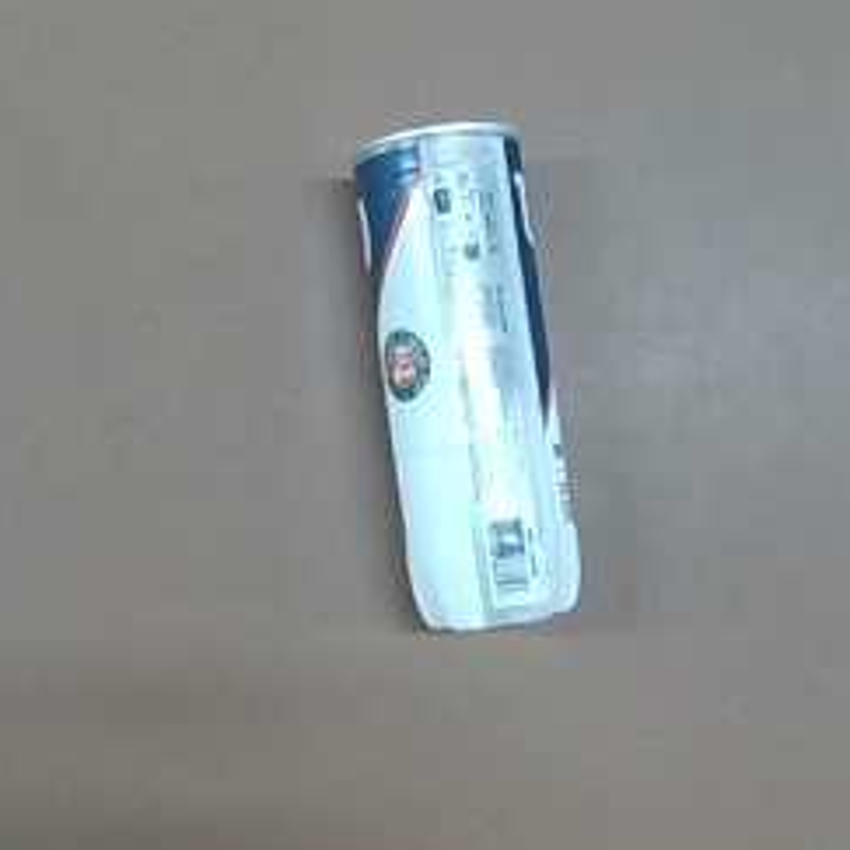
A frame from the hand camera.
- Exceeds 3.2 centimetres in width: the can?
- Yep
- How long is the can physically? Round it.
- 21 centimetres
